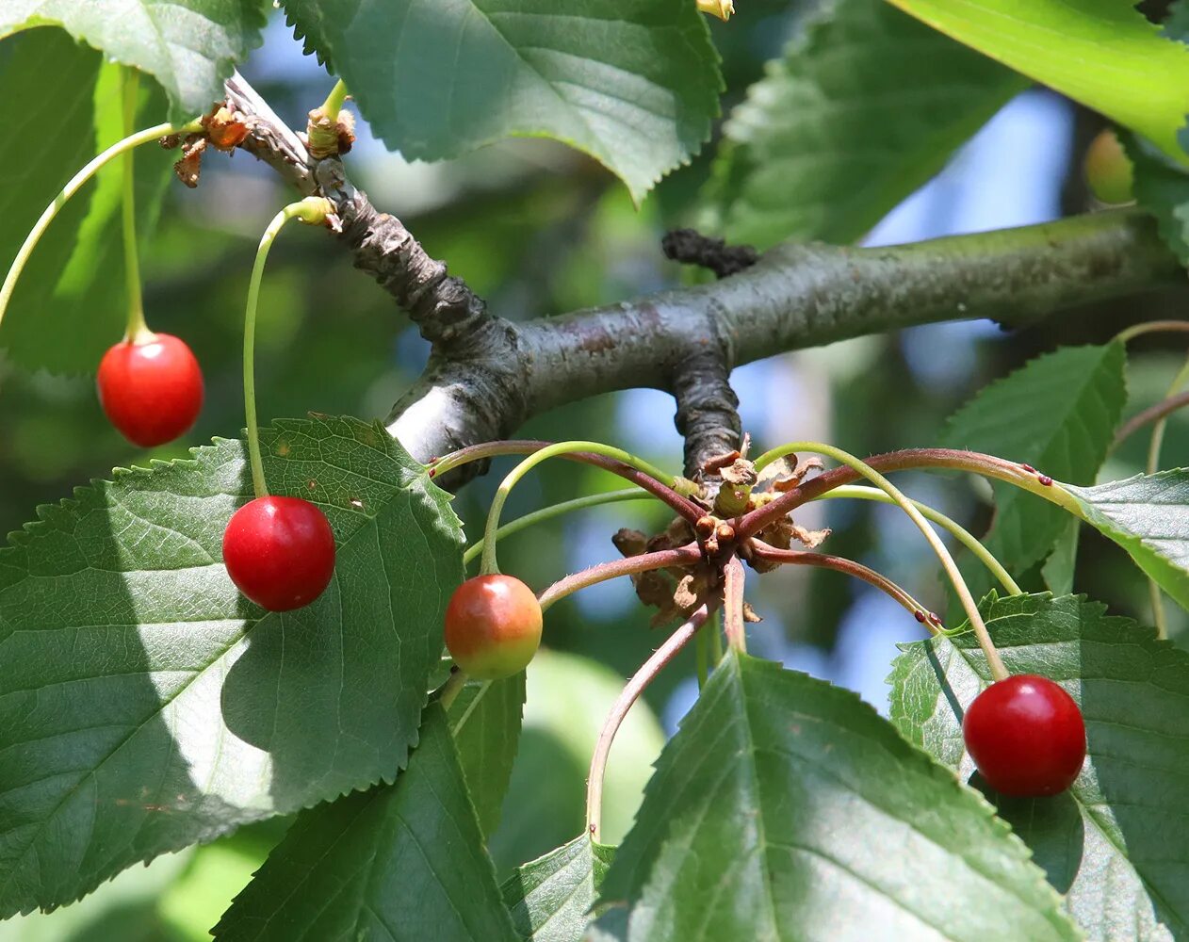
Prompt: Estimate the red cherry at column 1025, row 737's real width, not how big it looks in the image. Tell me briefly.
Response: Maybe 1.5 centimetres.

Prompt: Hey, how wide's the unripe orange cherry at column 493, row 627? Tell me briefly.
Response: Looks like 1.3 centimetres.

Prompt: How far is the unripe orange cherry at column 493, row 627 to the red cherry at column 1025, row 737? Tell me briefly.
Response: About 6.6 centimetres, straight-line.

